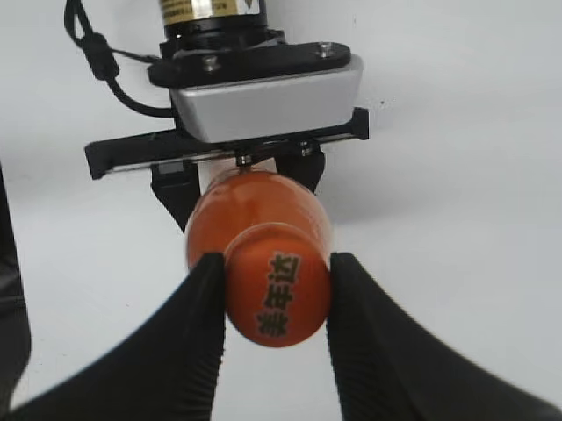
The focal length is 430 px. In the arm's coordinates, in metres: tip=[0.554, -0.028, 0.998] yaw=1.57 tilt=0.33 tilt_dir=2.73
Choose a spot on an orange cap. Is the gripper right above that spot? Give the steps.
Orange cap: at (278, 296)
Going straight down, the gripper lands at: (278, 285)
Gap right in the image ~ -0.002 m
Gap up in the image ~ 0.002 m
Image right, in the arm's axes = (cos(yaw), sin(yaw)) = (cos(1.57), sin(1.57)) = (0.001, 1.000)
Image up, in the arm's axes = (-sin(yaw), cos(yaw)) = (-1.000, 0.001)
Move = gap right * image right + gap up * image up = -0.002 * (0.001, 1.000) + 0.002 * (-1.000, 0.001) = (-0.002, -0.002) m
Target = tip + move = (0.554, -0.028) + (-0.002, -0.002) = (0.552, -0.030) m
Length of the move = sqrt((-0.002)**2 + (-0.002)**2) = 0.003 m
Lined up (within 0.02 m)? 0.003 < 0.02, so yes
